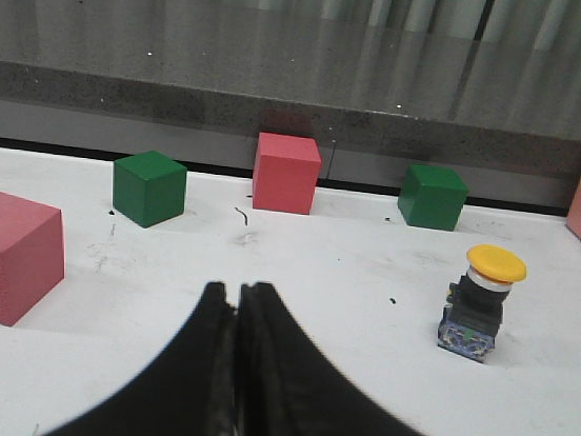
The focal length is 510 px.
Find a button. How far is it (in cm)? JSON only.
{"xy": [482, 300], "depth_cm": 35.2}
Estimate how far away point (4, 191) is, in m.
0.490
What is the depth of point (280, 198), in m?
0.517
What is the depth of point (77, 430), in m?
0.061
